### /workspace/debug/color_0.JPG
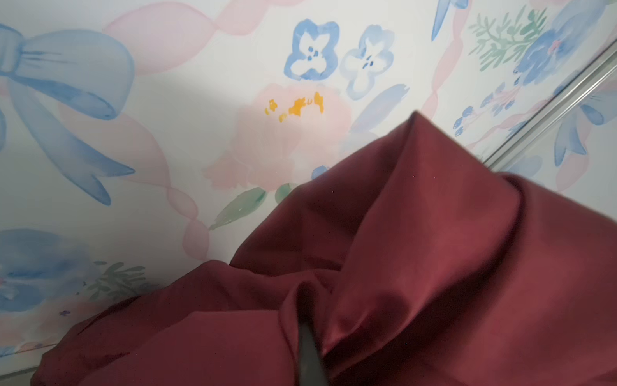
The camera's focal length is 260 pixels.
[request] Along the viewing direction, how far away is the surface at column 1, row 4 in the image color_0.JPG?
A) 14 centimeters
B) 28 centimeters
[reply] A
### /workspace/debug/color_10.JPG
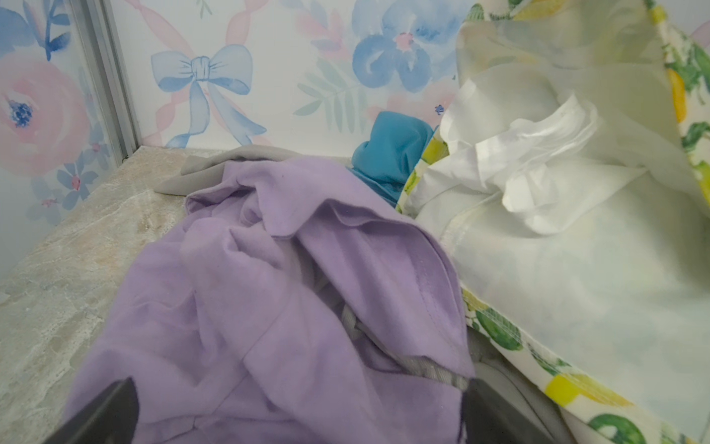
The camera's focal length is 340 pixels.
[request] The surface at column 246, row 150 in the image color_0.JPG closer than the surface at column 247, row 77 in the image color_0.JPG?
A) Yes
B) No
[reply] B
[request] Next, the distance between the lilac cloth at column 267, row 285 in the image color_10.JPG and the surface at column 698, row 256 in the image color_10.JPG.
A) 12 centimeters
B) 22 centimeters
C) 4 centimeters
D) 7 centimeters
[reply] B
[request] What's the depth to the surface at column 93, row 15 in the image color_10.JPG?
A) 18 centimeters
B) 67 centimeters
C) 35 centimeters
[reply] C
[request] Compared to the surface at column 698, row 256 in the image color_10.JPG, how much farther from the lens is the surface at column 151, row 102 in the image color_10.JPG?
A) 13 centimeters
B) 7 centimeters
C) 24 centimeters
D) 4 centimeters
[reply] C
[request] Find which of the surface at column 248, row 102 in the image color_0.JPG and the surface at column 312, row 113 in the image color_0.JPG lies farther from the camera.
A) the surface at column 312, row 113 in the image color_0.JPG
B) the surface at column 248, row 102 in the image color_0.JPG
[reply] A
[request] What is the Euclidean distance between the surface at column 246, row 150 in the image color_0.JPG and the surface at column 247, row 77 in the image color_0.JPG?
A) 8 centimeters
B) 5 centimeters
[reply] A
